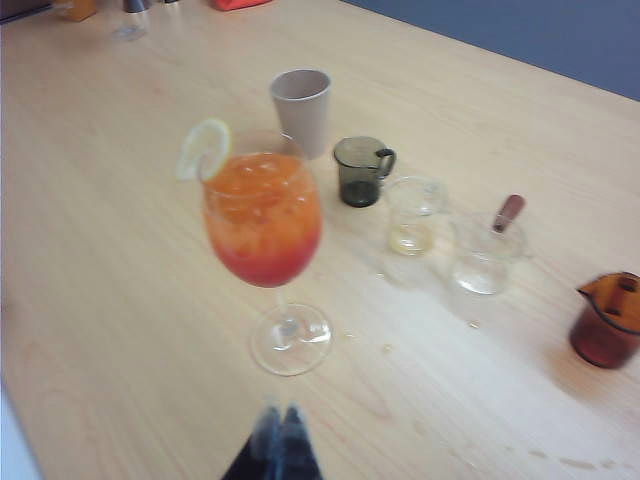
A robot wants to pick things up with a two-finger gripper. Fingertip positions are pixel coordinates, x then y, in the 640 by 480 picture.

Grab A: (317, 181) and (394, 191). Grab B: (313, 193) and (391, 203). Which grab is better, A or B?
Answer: A

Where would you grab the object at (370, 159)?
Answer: [[325, 173], [401, 171]]

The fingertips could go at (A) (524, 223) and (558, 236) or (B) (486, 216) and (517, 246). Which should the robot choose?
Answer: B

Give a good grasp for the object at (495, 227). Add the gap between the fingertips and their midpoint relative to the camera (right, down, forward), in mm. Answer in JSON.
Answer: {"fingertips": [[484, 223], [521, 238]], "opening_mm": 39, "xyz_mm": [183, -8, 470]}

